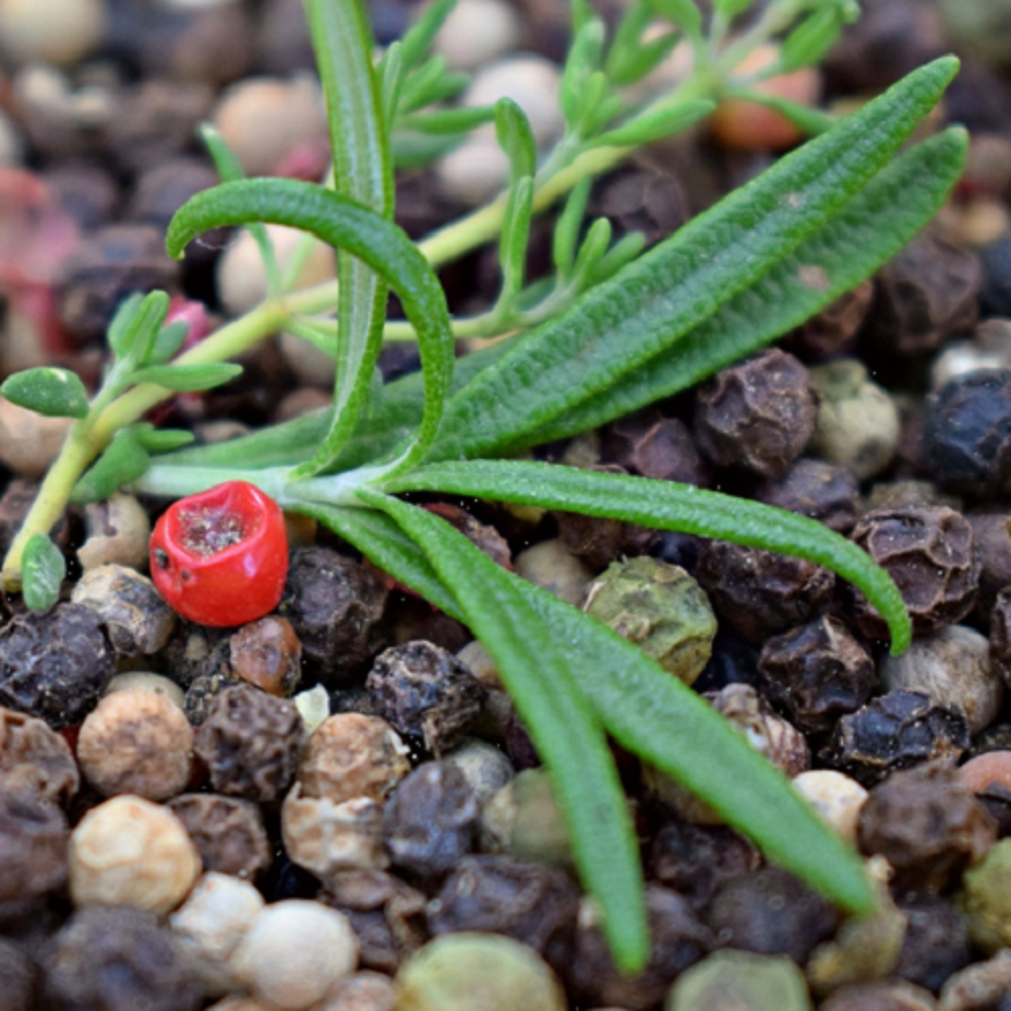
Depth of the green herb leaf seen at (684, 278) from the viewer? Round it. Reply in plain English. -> Looking through the camera, the green herb leaf seen at (684, 278) is about 3 in away.
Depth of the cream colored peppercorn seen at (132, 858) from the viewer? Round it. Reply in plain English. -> Looking through the camera, the cream colored peppercorn seen at (132, 858) is about 3 in away.
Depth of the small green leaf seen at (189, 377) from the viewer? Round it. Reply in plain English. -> Looking through the camera, the small green leaf seen at (189, 377) is about 3 in away.
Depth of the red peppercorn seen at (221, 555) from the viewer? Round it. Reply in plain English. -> Looking through the camera, the red peppercorn seen at (221, 555) is about 3 in away.
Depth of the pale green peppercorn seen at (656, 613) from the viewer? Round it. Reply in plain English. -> Looking through the camera, the pale green peppercorn seen at (656, 613) is about 3 in away.
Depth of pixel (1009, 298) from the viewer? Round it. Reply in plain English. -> Looking through the camera, pixel (1009, 298) is about 3 in away.
